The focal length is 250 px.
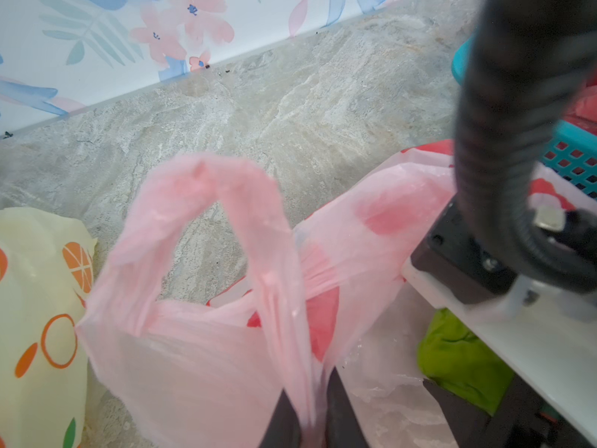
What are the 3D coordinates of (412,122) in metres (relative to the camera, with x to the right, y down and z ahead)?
(0.145, -0.120, 0.310)

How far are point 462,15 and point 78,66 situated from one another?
1.918 ft

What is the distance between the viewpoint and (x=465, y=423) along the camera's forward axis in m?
0.123

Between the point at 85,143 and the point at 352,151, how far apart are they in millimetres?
375

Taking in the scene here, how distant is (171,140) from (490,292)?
385 mm

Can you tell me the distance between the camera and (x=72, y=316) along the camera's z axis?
195 millimetres

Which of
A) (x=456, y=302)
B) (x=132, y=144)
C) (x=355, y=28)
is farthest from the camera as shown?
(x=355, y=28)

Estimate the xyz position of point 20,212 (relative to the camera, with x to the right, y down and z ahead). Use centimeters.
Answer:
(-22.7, -0.8, 22.0)

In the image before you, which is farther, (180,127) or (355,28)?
(355,28)

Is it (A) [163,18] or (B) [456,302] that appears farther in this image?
(A) [163,18]

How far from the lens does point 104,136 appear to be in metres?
0.378

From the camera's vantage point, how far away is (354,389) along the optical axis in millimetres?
204

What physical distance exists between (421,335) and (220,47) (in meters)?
0.477

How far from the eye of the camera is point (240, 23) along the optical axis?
405mm

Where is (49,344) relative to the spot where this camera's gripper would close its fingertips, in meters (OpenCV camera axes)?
(-0.167, 0.021, 0.078)

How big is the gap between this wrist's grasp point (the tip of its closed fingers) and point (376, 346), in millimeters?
143

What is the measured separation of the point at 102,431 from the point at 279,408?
25.4cm

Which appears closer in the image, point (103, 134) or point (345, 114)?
point (345, 114)

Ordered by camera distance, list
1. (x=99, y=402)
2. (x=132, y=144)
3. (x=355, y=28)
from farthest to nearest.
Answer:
(x=355, y=28) → (x=132, y=144) → (x=99, y=402)

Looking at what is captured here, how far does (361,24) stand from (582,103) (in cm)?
32.4

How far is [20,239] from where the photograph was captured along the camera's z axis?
7.67 inches

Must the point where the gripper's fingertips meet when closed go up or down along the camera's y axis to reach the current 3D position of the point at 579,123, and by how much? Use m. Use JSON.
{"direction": "up", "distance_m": 0.129}

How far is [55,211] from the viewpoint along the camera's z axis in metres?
0.334

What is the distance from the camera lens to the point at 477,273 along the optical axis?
82 mm

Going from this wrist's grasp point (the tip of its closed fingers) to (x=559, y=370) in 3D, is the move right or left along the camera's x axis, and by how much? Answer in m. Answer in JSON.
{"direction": "right", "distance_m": 0.077}

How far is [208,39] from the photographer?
0.409m

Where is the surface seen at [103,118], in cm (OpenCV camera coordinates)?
(-28.7, -14.6, 39.4)
